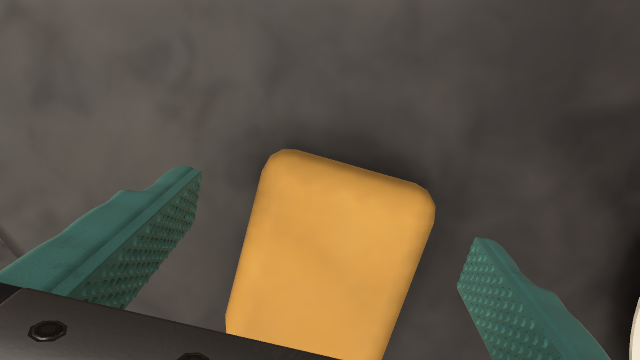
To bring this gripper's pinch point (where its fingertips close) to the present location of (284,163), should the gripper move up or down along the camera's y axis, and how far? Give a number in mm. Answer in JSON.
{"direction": "up", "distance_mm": 27}

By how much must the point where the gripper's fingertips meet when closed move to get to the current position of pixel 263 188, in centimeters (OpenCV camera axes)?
(-2.9, -1.7, 1.1)

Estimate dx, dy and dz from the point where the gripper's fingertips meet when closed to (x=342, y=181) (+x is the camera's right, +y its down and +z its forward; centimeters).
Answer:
(0.4, -2.0, 0.8)

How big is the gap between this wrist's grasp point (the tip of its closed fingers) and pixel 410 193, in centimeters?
3.8

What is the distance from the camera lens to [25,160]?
224 millimetres

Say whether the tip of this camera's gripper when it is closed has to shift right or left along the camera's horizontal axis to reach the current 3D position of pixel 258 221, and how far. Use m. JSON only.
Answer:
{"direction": "left", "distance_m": 0.032}

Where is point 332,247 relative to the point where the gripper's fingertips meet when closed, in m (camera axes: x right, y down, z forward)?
(0.000, 0.009, 0.013)

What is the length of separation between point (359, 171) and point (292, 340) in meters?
0.09

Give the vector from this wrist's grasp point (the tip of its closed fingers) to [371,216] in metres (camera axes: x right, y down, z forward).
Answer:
(0.017, -0.005, 0.008)

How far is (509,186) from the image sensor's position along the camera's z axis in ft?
0.71

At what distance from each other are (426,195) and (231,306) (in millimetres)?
103

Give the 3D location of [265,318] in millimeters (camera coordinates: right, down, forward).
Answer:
(-25, 63, 209)

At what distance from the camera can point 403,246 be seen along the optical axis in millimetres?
196

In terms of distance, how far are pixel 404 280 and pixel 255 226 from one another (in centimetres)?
7.0

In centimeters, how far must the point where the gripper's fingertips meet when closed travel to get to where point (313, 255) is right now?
2.1

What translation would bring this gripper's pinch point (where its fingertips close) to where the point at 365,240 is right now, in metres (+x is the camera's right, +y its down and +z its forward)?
(0.014, 0.006, 0.012)

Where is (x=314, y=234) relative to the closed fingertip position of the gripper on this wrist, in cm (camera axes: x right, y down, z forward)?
(-0.8, 0.3, 1.2)

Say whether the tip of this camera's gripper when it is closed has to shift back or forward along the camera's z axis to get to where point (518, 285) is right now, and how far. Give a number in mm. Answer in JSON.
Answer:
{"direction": "back", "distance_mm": 38}

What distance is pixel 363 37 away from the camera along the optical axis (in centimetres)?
20.1

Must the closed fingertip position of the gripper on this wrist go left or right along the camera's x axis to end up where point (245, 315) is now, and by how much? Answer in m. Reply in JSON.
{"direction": "left", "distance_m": 0.039}
